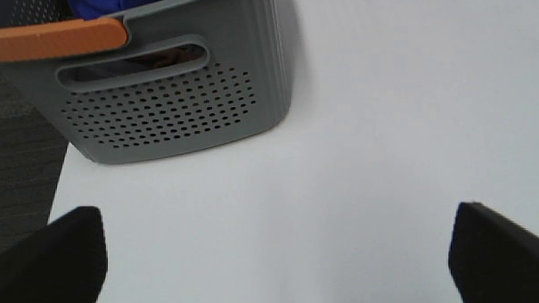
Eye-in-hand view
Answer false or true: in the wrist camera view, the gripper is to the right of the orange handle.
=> True.
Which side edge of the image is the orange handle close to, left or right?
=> Left.
